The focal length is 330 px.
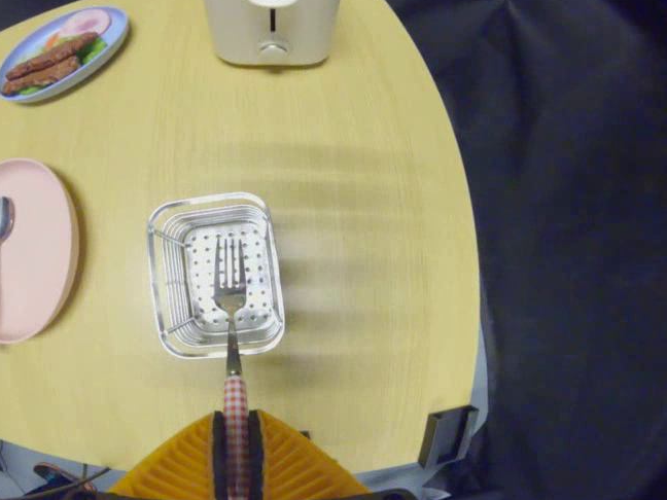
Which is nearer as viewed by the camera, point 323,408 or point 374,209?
point 323,408

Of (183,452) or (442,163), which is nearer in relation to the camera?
(183,452)

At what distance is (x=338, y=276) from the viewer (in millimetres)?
292

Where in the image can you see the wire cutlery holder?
(204, 273)

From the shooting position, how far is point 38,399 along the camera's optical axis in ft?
0.676

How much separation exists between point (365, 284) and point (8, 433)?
0.469m

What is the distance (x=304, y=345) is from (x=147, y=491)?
0.219m

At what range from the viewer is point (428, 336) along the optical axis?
303 mm

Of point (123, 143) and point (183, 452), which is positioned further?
point (123, 143)

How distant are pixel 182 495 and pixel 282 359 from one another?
21.1 centimetres

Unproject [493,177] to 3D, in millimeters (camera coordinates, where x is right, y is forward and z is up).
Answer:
(422, 760, 212)

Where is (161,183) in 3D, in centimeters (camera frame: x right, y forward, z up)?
(-15.5, 27.1, 7.4)

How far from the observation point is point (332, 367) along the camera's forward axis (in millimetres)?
277

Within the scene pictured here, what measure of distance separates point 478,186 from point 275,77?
2.230ft

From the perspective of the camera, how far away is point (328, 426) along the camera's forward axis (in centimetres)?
26.7

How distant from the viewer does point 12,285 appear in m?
0.214

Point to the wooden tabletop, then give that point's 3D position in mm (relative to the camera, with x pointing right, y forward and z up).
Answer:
(364, 235), at (29, 304, 16)

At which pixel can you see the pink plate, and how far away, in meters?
[35, 250], 0.225 meters

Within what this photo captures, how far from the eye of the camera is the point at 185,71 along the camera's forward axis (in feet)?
0.954

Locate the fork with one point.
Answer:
(234, 347)

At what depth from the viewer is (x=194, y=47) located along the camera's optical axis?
0.297 metres
